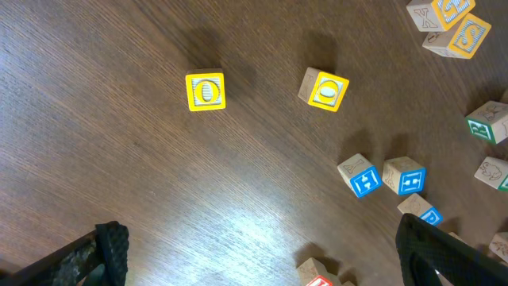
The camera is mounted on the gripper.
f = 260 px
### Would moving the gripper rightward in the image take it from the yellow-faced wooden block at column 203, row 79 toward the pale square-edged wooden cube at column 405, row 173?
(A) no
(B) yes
B

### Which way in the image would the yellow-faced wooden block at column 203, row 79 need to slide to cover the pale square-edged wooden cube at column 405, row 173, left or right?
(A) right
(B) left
A

